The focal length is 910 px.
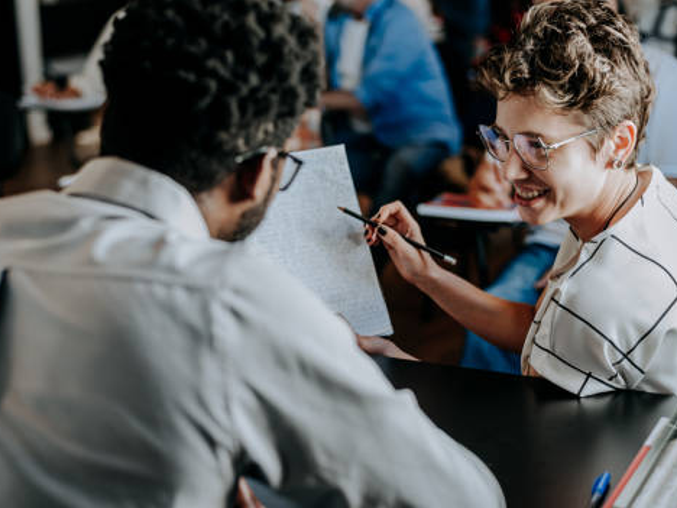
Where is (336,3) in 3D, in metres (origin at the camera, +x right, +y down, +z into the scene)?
(-0.01, -1.16, 4.20)

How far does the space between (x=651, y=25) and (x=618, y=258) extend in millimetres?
2366

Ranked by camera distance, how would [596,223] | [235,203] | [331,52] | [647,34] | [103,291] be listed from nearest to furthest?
[103,291] → [235,203] → [596,223] → [647,34] → [331,52]

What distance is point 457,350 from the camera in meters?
3.53

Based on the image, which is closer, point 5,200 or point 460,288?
point 5,200

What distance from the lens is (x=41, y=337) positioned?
744 millimetres

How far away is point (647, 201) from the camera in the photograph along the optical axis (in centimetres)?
143

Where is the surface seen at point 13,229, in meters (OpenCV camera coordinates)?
(-0.29, -0.02, 0.81)

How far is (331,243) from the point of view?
5.18 ft

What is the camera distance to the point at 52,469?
737 millimetres

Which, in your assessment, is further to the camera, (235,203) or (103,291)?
(235,203)

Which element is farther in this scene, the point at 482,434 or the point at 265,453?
the point at 482,434

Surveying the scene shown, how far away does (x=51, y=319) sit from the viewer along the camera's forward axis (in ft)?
2.43

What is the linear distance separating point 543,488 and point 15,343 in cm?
66

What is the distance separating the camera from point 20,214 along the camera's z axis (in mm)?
819

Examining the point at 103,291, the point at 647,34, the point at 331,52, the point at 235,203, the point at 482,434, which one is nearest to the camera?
the point at 103,291

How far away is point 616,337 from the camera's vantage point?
132 cm

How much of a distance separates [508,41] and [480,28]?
17.6 feet

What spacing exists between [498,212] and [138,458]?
7.56 feet

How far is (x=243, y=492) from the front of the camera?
1.03m

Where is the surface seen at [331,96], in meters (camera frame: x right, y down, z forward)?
(-0.03, -0.67, 3.87)

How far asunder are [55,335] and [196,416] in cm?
13

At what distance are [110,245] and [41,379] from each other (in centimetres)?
12
